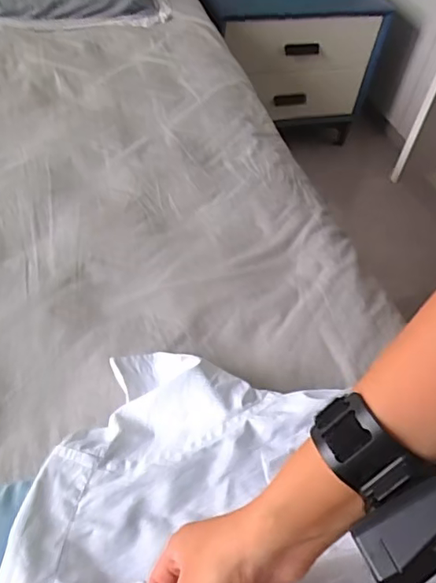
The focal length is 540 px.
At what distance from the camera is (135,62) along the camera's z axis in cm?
109.1

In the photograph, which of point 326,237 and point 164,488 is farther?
point 326,237

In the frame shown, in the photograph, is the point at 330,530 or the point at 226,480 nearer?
the point at 330,530

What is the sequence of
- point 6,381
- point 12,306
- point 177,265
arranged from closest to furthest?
point 6,381 → point 12,306 → point 177,265

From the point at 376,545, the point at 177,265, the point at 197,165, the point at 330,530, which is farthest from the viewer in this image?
the point at 197,165

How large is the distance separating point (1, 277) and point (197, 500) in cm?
40.2

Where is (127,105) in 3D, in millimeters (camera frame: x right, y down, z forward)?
(-170, -347, 1005)

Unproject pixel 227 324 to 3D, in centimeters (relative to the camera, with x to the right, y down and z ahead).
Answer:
(1.1, 4.1, 67.5)

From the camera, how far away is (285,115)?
66.76 inches

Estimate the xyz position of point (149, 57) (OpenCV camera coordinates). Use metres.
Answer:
(-0.143, -0.485, 1.114)

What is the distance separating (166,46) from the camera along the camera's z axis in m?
1.125

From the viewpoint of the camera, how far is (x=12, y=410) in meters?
0.578

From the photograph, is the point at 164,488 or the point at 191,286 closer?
the point at 164,488

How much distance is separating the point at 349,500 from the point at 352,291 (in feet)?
1.479

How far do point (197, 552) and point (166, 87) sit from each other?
907 mm

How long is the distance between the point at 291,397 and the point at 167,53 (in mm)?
852

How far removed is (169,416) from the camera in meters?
0.514

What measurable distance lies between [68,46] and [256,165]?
536mm

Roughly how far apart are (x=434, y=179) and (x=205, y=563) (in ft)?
4.284

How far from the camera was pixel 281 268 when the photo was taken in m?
0.752

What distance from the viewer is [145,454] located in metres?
0.490

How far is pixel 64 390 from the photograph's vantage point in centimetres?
59.9

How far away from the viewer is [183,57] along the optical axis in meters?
1.107
